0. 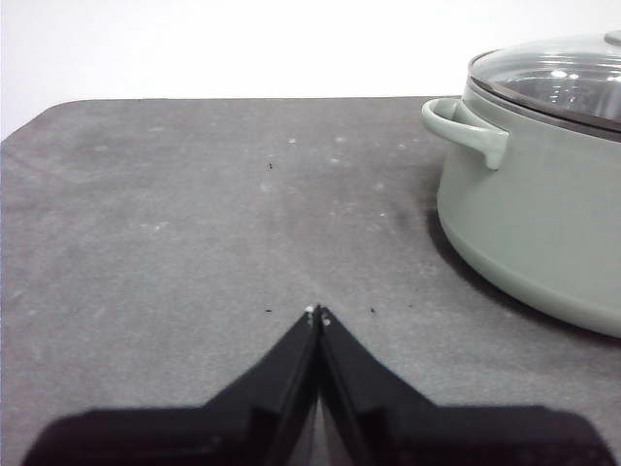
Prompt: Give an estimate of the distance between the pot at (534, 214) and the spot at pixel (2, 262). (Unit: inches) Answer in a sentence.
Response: Measured point to point, the pot at (534, 214) and the spot at pixel (2, 262) are 15.1 inches apart.

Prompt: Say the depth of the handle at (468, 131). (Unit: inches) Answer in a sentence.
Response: The distance between the lens and the handle at (468, 131) is 10.5 inches.

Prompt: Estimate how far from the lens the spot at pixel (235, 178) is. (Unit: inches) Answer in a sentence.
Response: From where the picture was taken, the spot at pixel (235, 178) is about 18.9 inches away.

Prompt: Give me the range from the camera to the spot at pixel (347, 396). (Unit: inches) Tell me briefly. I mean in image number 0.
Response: The depth of the spot at pixel (347, 396) is 3.2 inches.

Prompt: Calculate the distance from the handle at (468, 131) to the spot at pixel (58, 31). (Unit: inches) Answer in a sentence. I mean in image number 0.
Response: The distance of the handle at (468, 131) from the spot at pixel (58, 31) is about 26.3 inches.

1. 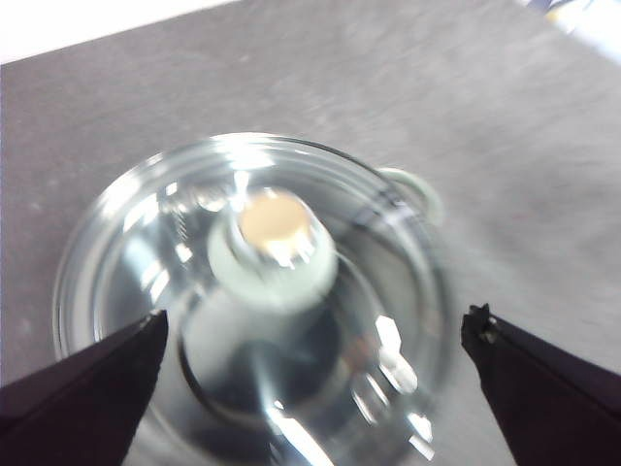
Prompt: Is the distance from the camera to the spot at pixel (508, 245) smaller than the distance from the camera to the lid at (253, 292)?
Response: No.

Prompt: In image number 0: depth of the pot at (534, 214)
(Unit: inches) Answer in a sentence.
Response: The picture puts the pot at (534, 214) at a depth of 10.3 inches.

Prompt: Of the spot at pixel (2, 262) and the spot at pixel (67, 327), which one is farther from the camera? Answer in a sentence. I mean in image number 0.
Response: Between the spot at pixel (67, 327) and the spot at pixel (2, 262), the one lying at greater depth is the spot at pixel (2, 262).

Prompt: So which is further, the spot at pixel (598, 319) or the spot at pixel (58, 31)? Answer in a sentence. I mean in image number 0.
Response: Measured from the camera, the farther of the spot at pixel (598, 319) and the spot at pixel (58, 31) is the spot at pixel (58, 31).

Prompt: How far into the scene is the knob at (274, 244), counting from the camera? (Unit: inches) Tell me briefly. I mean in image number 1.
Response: The depth of the knob at (274, 244) is 9.0 inches.

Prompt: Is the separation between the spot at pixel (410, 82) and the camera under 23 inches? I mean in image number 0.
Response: No.

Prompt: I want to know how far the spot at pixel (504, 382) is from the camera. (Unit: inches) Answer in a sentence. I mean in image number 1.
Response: Looking through the camera, the spot at pixel (504, 382) is about 4.3 inches away.

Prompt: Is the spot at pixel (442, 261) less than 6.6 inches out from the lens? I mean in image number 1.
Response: No.

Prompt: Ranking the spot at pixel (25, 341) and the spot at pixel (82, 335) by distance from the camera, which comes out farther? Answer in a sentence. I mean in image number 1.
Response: Given the spot at pixel (25, 341) and the spot at pixel (82, 335), the farther one from the lens is the spot at pixel (25, 341).

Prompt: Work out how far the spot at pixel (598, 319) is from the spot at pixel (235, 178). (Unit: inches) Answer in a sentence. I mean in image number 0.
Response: Taking depth into account, the spot at pixel (598, 319) and the spot at pixel (235, 178) are 13.9 inches apart.

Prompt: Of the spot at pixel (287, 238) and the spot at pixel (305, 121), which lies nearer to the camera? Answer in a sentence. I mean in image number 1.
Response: Between the spot at pixel (287, 238) and the spot at pixel (305, 121), the one more in the foreground is the spot at pixel (287, 238).

